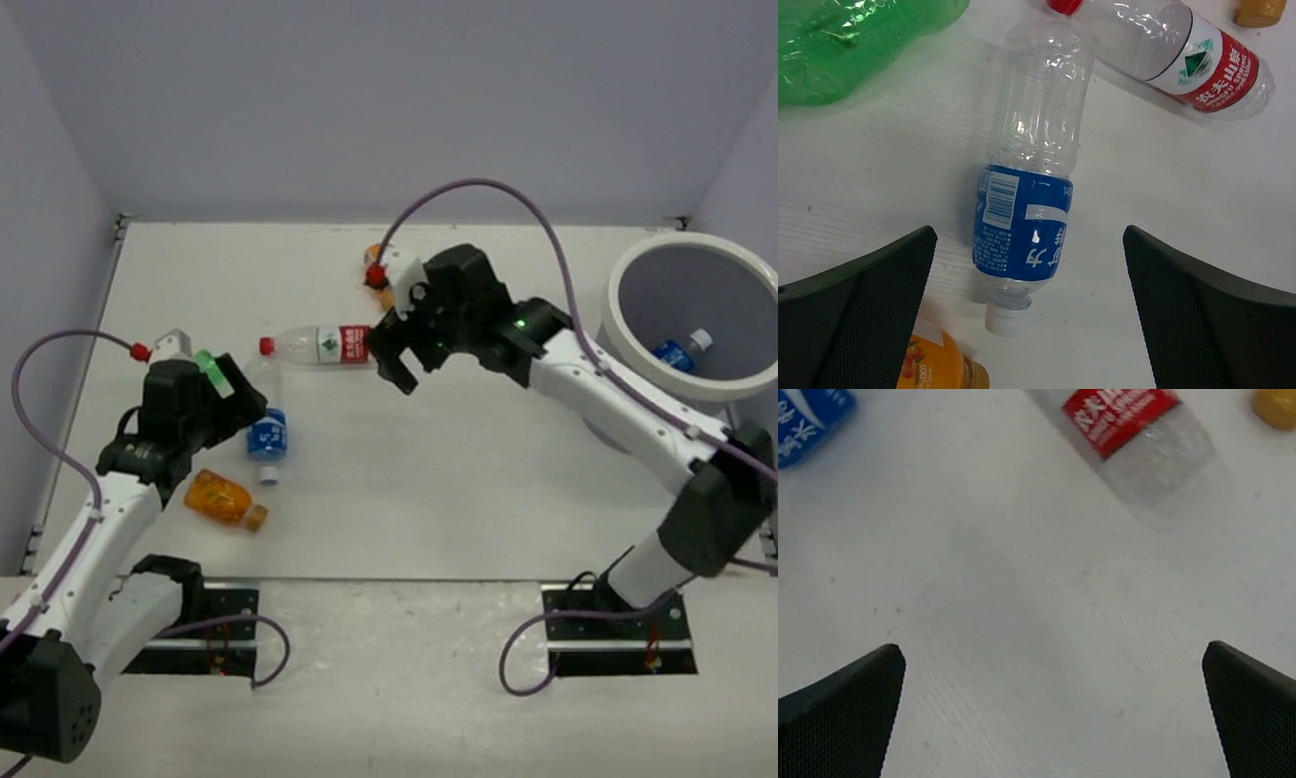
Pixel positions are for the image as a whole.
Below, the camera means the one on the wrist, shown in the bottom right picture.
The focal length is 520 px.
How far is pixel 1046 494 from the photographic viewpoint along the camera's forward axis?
36.4 centimetres

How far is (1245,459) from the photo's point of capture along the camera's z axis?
36.4cm

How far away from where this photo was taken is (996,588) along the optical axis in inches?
14.24

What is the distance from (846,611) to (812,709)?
0.282 m

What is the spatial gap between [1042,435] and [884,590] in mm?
156

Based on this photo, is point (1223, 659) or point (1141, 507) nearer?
point (1223, 659)

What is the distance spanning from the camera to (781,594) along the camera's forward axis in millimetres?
362

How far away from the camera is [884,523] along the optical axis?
364mm

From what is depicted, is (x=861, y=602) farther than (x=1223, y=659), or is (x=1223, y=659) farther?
(x=861, y=602)

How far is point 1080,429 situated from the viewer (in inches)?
13.20

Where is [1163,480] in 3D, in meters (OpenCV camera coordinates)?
(0.078, -0.063, 0.313)

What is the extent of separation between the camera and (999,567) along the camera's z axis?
1.188 ft

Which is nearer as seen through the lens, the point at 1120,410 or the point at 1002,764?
the point at 1120,410

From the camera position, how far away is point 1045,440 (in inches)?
14.39

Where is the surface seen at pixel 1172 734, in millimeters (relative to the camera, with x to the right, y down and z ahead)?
(95, 105, 357)

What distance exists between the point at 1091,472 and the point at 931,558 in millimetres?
129

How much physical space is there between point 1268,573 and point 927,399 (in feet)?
0.901
